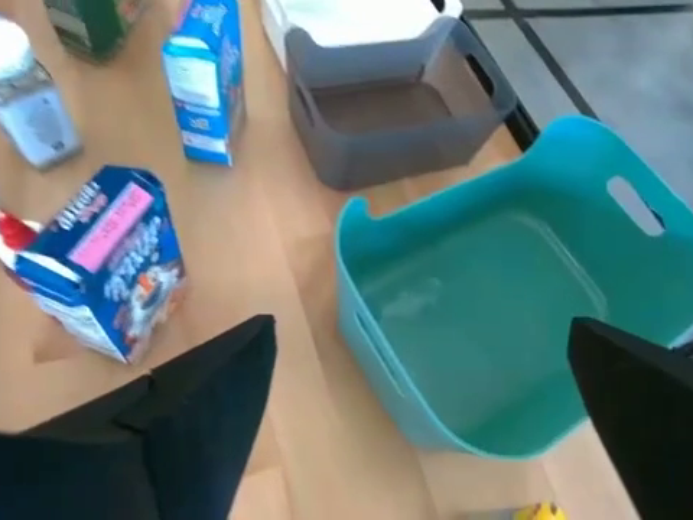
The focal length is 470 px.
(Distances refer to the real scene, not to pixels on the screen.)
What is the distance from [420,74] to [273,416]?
1.299 ft

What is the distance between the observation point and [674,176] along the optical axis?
1845mm

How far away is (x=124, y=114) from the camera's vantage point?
452 millimetres

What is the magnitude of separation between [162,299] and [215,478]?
0.278 metres

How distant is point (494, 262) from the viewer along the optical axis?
0.435 meters

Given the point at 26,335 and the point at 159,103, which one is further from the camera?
the point at 159,103

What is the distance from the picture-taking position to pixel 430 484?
338mm

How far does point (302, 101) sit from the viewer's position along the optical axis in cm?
42.4

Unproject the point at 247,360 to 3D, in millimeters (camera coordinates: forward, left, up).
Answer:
(91, 19, -19)

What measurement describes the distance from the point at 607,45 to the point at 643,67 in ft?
0.677

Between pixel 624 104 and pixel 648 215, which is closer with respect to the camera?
pixel 648 215

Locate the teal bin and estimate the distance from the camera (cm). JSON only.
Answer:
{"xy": [530, 318], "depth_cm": 41.1}

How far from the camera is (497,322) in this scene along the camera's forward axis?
0.404 meters

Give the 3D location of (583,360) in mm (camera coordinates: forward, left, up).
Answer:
(97, -51, -22)

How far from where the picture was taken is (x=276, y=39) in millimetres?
500

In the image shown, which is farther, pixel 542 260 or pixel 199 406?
pixel 542 260

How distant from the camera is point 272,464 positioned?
0.330 meters
